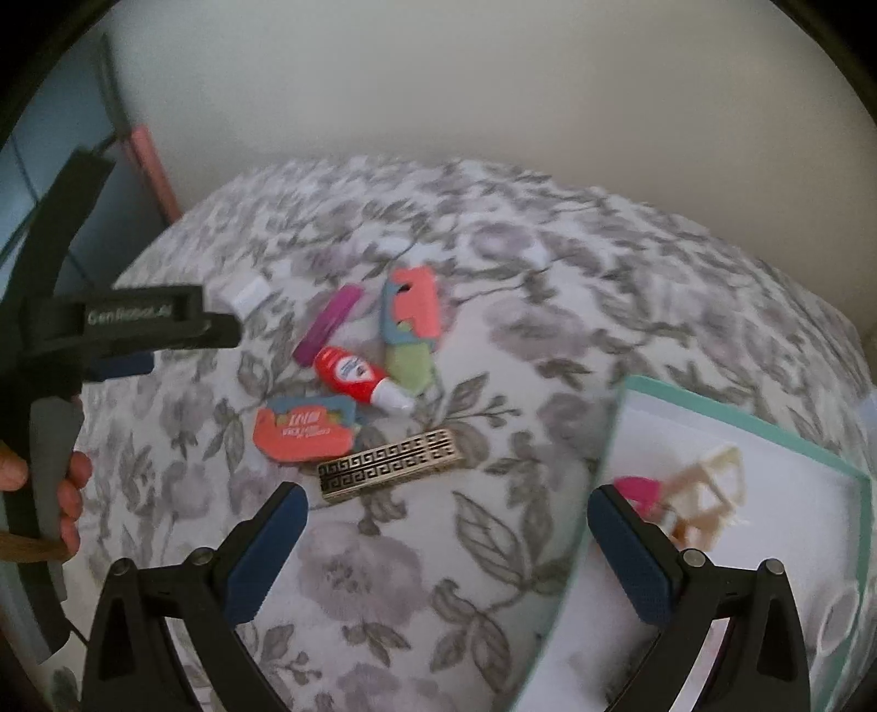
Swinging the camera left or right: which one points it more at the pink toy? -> right
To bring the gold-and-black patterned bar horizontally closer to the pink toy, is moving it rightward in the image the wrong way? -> no
